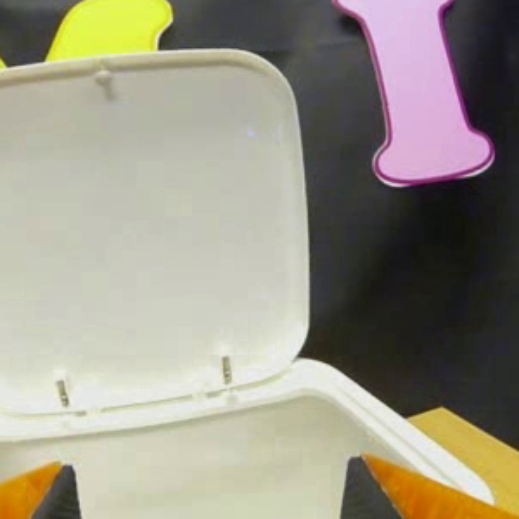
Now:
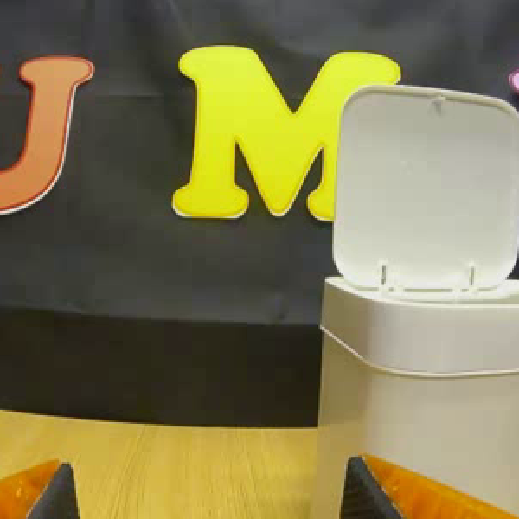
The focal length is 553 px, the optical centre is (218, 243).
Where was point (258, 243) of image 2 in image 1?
hidden
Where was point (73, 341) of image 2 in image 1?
out of view
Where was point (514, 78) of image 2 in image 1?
out of view
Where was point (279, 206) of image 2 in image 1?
hidden
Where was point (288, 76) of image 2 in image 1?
[16, 45]
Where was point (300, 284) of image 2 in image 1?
hidden
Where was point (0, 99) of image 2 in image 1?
out of view
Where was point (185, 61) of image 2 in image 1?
out of view
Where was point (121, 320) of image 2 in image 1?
out of view
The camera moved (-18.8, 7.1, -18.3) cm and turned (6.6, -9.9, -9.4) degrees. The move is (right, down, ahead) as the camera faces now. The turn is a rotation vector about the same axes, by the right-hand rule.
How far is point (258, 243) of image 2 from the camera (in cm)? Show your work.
In image 1: hidden, so can't triangulate
Depth ≈ 74.5 cm
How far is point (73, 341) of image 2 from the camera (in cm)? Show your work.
In image 1: out of view, so can't triangulate
Depth ≈ 72.8 cm
